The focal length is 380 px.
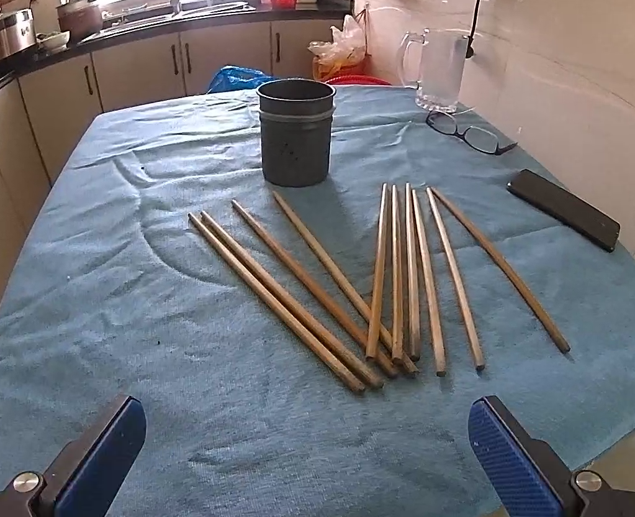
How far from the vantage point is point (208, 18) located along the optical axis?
1244mm

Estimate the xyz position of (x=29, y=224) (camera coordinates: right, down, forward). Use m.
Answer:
(-1.170, -0.163, 1.231)

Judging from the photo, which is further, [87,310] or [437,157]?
[437,157]

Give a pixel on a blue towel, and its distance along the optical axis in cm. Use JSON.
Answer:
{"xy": [187, 421], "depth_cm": 20.9}

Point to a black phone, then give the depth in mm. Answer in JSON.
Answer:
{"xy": [563, 209], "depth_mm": 412}

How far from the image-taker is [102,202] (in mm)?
384

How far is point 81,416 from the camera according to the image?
20.2 cm

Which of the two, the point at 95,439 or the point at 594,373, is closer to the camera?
the point at 95,439

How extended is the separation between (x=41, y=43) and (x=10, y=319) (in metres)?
1.670

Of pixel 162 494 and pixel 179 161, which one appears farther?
pixel 179 161

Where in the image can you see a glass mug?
(439, 69)

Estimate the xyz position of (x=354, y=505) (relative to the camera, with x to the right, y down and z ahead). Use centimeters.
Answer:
(2.1, 13.3, 17.5)

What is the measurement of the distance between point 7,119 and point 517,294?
1.654 metres

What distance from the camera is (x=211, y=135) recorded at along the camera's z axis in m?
0.511

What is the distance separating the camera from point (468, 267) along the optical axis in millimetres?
330

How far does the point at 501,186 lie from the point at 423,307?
0.262m

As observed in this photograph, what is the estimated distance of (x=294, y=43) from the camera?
1.411m

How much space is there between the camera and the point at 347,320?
272 mm

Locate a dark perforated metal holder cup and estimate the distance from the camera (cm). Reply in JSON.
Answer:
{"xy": [296, 131], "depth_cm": 36.6}

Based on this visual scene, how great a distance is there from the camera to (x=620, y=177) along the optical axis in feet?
1.579

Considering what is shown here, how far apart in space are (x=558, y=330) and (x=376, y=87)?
614 mm
